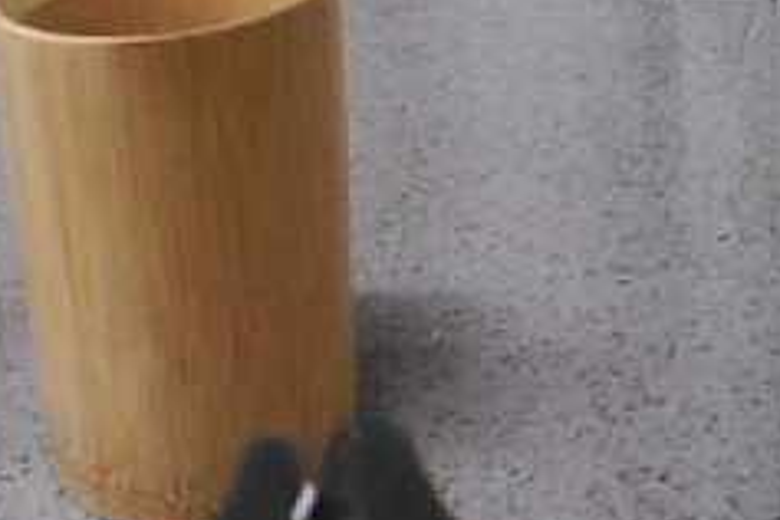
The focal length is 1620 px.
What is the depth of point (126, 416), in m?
0.372
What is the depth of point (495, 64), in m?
0.637
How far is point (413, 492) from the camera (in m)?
0.102
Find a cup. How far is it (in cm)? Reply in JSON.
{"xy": [166, 51], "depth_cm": 33.2}
